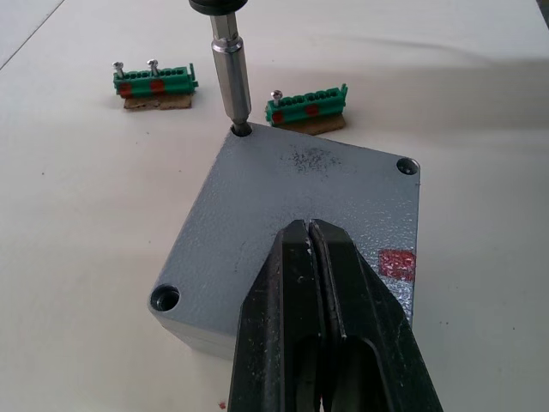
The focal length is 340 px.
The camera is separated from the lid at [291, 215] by 10.9 centimeters.
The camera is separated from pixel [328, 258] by 7.4 centimeters.
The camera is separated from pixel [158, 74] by 20.0 centimeters.
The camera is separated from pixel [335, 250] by 7.8 centimeters.
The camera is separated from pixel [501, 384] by 13.5 centimeters.
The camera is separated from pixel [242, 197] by 11.2 centimeters.
